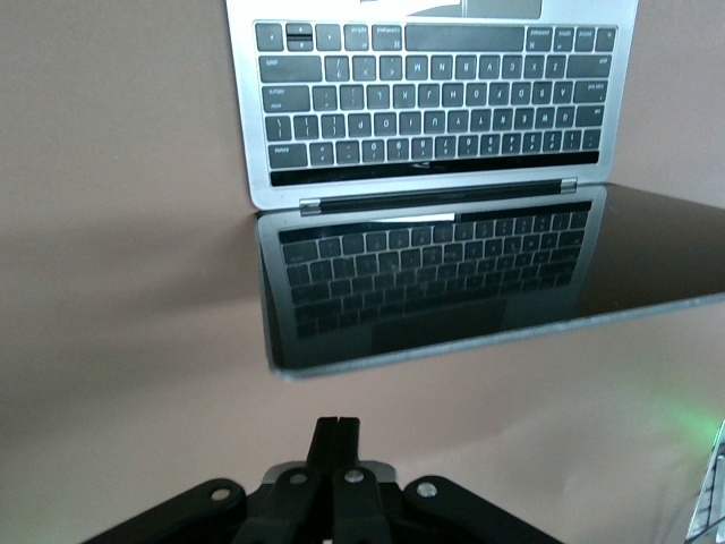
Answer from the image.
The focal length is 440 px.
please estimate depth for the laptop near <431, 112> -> 0.321 m or so.
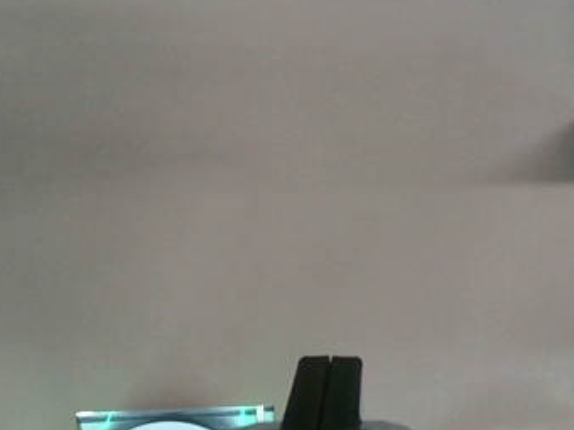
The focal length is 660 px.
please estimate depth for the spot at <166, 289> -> 0.639 m or so.
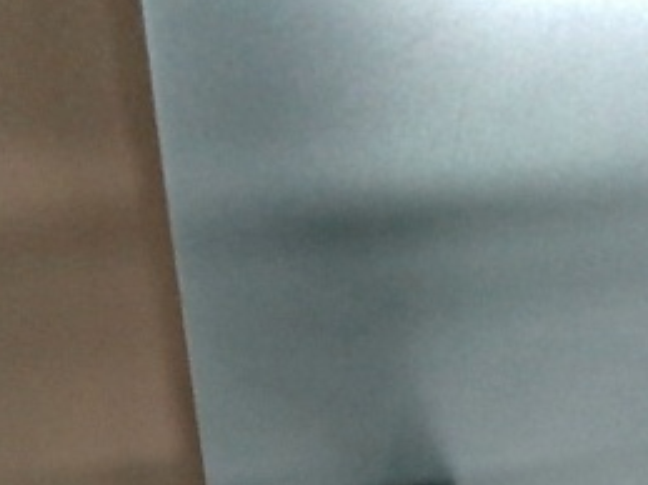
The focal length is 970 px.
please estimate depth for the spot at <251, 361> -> 0.152 m or so.
